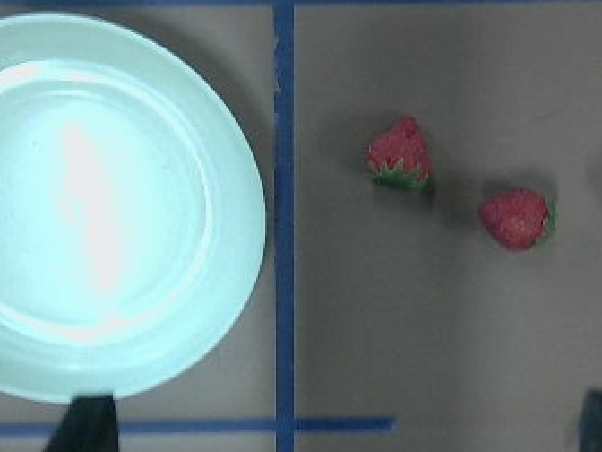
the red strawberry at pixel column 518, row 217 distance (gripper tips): 267 millimeters
